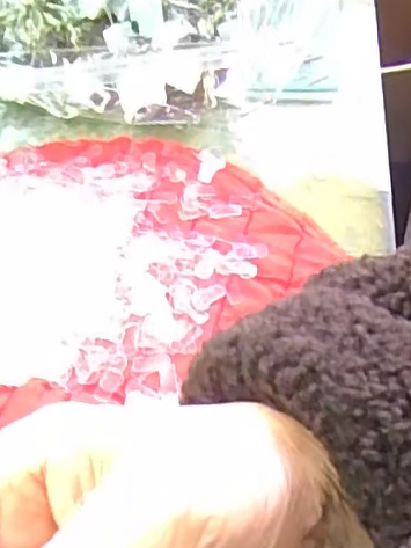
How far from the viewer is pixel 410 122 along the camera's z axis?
0.781 m

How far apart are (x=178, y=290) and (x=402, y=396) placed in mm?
174

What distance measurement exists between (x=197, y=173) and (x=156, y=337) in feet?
0.371

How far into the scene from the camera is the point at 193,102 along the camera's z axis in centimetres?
44.1

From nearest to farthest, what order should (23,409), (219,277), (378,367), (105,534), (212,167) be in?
(105,534)
(378,367)
(23,409)
(219,277)
(212,167)

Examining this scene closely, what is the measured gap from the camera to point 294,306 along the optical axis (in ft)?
0.754

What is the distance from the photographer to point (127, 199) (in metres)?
0.400

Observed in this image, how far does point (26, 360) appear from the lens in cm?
33.4

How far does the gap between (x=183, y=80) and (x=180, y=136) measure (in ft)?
0.119

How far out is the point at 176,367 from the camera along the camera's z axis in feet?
1.097

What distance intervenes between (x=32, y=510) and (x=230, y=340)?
0.264ft

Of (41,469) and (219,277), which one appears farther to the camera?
(219,277)

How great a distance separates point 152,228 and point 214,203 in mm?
38

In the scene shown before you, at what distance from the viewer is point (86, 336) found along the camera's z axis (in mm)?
342

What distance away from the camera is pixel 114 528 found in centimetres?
17.0

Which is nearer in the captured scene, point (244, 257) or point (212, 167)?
point (244, 257)

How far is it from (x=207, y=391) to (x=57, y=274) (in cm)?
16.1

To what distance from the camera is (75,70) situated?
42.8 centimetres

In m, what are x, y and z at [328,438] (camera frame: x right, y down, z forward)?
(0.033, 0.045, 0.198)

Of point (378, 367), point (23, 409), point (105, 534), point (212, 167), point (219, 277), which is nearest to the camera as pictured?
point (105, 534)

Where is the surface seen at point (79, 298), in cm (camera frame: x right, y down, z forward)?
(-6.3, 1.2, 35.5)

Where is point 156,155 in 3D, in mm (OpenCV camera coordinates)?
(-29, -71, 425)
